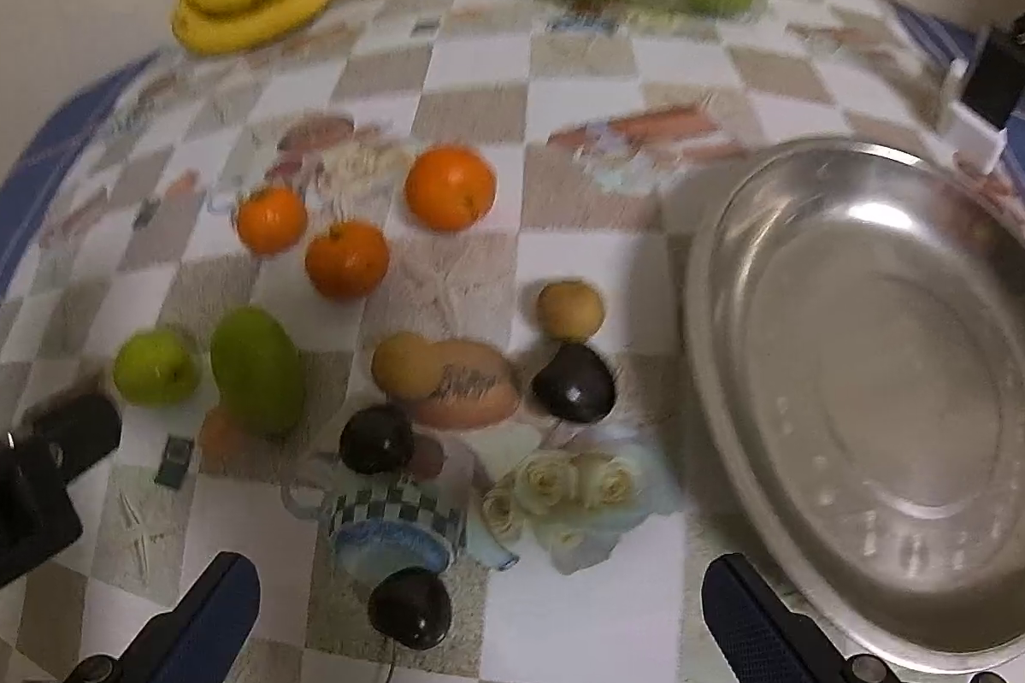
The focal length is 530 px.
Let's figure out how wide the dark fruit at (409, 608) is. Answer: 1.1 in
